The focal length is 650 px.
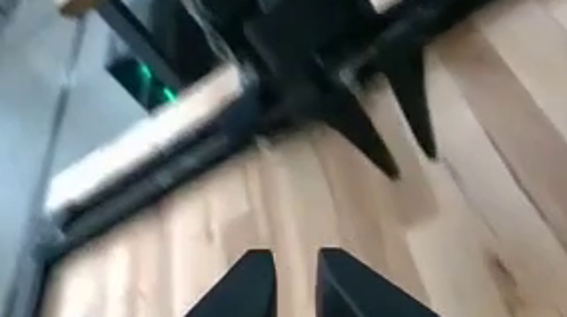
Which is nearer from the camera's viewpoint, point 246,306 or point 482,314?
point 246,306

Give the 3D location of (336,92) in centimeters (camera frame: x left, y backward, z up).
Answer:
(-3.2, -40.0, 4.0)

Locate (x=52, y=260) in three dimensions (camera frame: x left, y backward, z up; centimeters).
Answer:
(27.7, -75.8, -12.2)

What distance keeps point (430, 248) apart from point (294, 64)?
0.178m

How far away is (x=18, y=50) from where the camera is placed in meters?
4.957

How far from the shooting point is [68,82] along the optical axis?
3895 millimetres

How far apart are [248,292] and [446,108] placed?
50.2 cm

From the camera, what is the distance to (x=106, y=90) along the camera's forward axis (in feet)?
11.316

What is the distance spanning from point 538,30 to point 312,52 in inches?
10.51

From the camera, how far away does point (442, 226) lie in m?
0.484

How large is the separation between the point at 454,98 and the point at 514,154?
0.307 ft

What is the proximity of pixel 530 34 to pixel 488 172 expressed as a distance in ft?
0.487

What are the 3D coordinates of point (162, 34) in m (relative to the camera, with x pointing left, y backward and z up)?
(0.363, -1.920, 0.369)

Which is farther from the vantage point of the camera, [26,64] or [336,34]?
[26,64]

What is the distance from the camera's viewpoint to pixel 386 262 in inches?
19.29

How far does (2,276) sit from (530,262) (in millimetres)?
2748

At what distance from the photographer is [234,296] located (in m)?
0.084

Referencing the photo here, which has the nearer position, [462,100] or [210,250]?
[462,100]

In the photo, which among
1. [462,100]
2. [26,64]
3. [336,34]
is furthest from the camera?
[26,64]

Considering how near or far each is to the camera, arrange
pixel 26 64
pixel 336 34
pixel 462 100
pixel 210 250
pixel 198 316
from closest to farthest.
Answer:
1. pixel 198 316
2. pixel 336 34
3. pixel 462 100
4. pixel 210 250
5. pixel 26 64

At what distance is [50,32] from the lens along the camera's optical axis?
4754 millimetres

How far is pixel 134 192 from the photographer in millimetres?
739

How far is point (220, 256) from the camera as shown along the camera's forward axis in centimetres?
60.3
